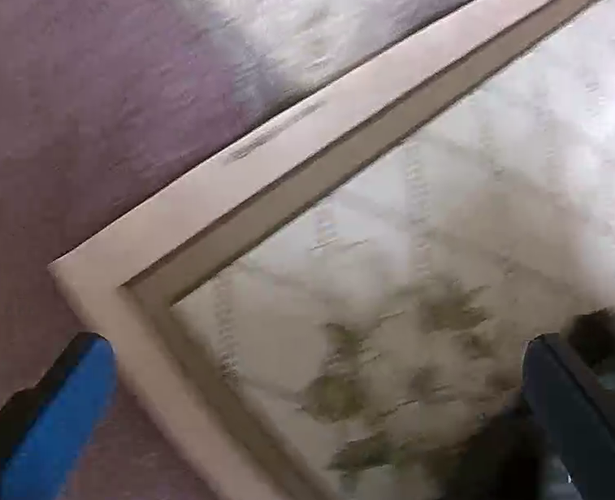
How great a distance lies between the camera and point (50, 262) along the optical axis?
24.2 centimetres

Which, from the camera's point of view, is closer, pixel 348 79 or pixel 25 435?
pixel 25 435

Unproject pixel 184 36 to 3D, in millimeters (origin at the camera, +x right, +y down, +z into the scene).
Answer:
(-73, -123, 264)

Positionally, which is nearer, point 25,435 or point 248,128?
point 25,435

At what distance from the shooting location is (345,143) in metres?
0.278

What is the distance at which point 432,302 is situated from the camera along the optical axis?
0.286 m

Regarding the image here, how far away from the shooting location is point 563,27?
32.8 cm

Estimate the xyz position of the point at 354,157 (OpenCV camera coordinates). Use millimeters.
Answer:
(27, -53, 279)

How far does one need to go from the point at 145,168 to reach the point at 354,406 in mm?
174

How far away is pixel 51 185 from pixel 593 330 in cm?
35.3

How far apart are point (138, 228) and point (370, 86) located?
0.157 m

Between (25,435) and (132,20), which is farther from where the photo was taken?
(132,20)

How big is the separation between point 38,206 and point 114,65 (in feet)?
0.297

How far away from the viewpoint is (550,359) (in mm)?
102

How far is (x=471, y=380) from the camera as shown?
0.286 m

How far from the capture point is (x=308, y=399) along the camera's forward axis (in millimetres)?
266

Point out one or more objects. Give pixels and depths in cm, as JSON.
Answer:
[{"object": "white quilted cover", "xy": [476, 208], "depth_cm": 29.7}, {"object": "lilac bedspread", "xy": [54, 29], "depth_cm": 24.7}]

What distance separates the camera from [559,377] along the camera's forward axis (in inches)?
3.77
